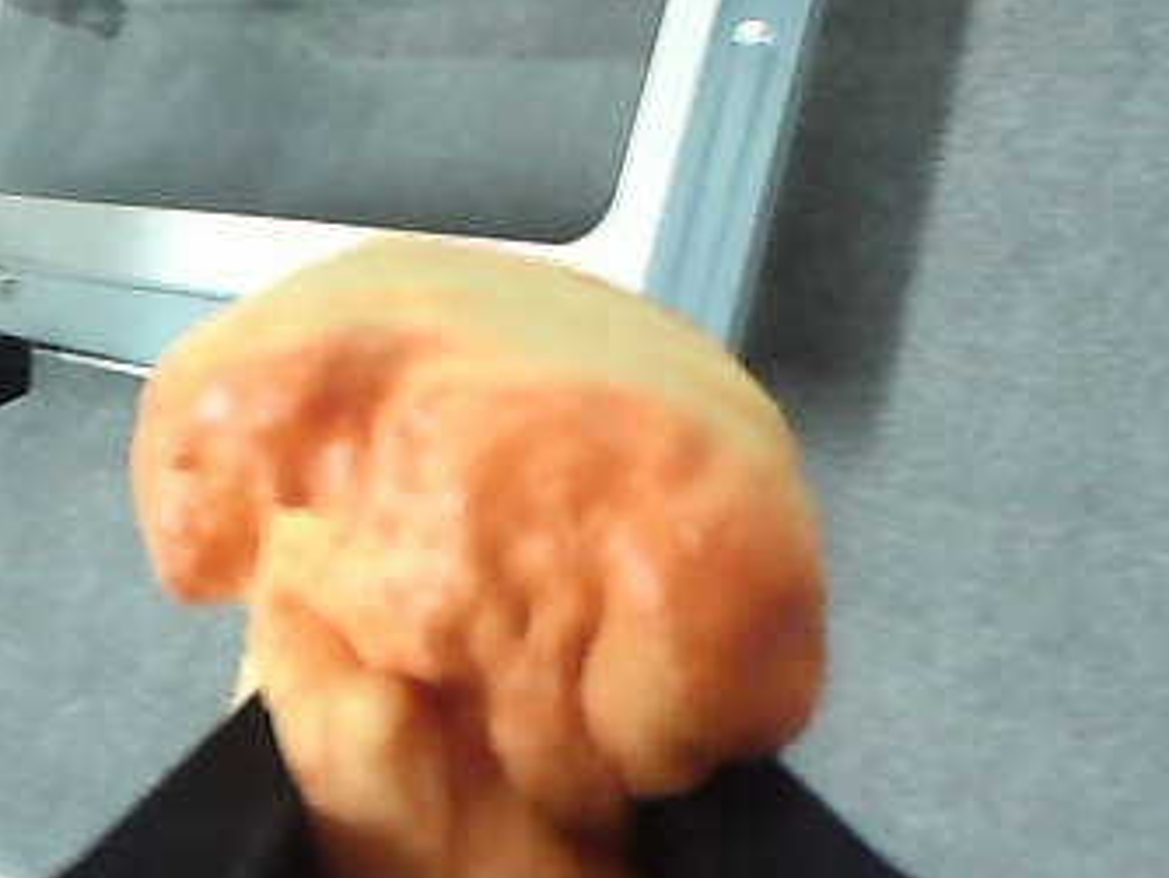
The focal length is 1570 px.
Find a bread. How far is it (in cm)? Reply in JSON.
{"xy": [495, 526], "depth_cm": 8.8}
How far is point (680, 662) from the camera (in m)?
0.086
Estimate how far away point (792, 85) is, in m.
0.288
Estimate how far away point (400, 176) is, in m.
0.393
